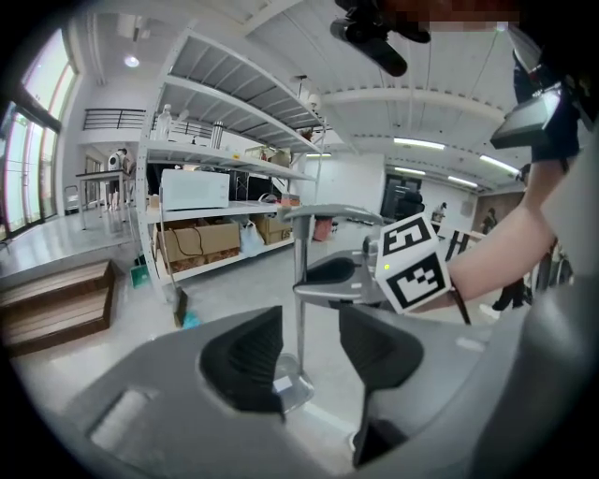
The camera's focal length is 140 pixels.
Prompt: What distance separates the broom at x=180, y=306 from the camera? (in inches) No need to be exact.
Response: The broom at x=180, y=306 sits about 22 in away.

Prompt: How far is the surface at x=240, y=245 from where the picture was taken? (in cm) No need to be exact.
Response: 109 cm or so.

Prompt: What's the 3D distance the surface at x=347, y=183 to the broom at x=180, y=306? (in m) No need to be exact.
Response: Best guess: 5.40 m.

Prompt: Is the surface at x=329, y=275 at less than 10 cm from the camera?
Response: no

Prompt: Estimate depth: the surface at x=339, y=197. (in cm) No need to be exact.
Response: Its depth is about 509 cm.

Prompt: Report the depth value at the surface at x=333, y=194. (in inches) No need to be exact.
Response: It's roughly 203 in from the lens.

